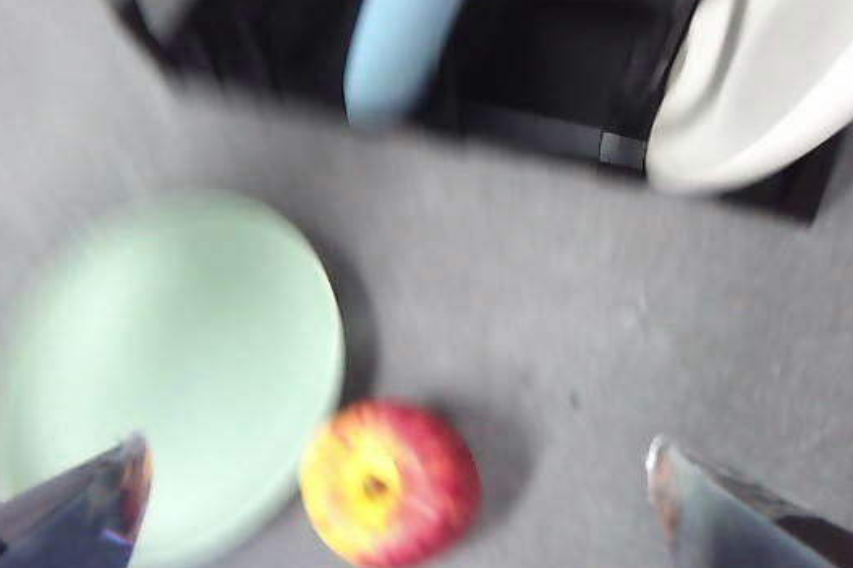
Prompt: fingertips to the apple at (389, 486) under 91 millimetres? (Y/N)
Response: N

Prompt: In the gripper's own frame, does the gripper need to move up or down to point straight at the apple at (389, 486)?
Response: down

